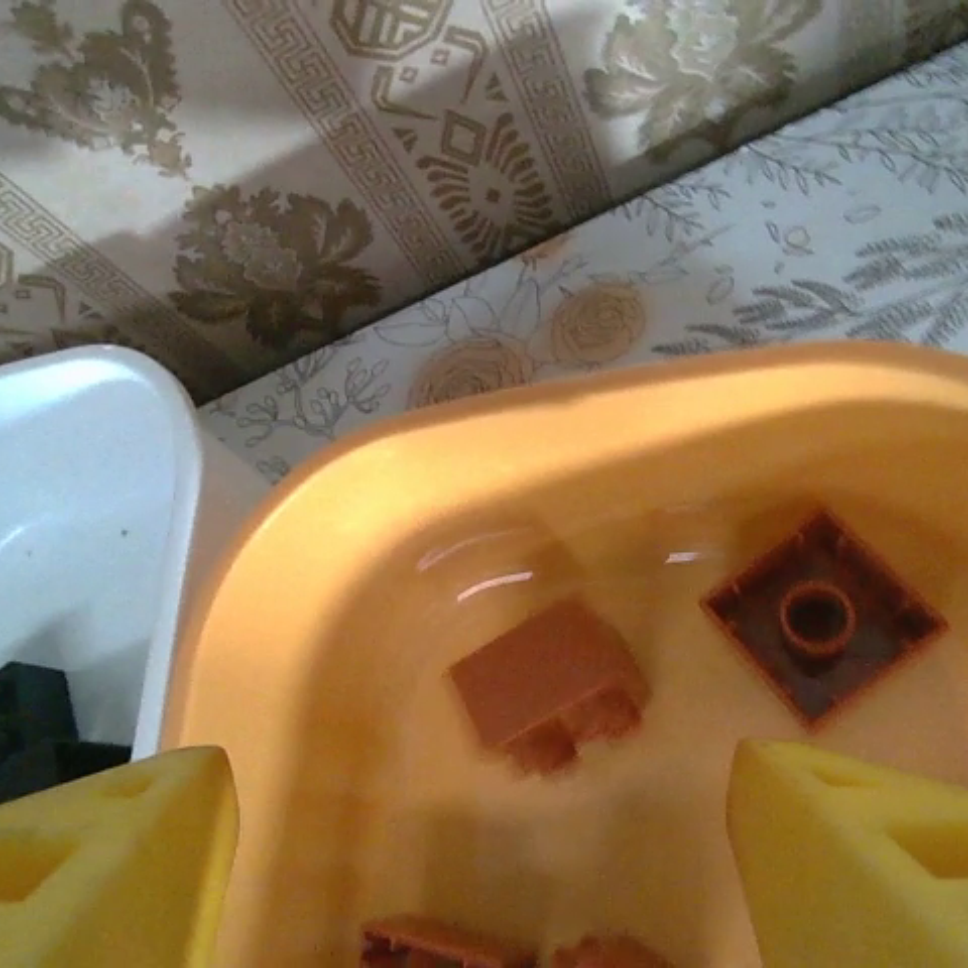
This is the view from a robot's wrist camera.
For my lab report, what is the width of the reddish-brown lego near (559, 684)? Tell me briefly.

1.3 in, roughly.

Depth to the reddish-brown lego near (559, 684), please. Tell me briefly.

Its depth is about 6.1 in.

